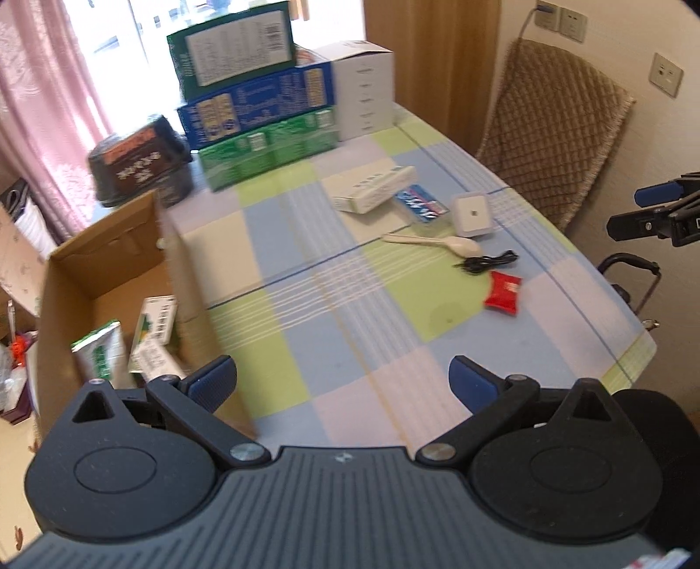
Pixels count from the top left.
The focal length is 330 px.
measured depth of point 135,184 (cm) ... 46.9
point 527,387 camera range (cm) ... 7.9
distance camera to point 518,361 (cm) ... 34.8
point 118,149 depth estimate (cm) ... 41.9
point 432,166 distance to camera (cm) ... 57.2
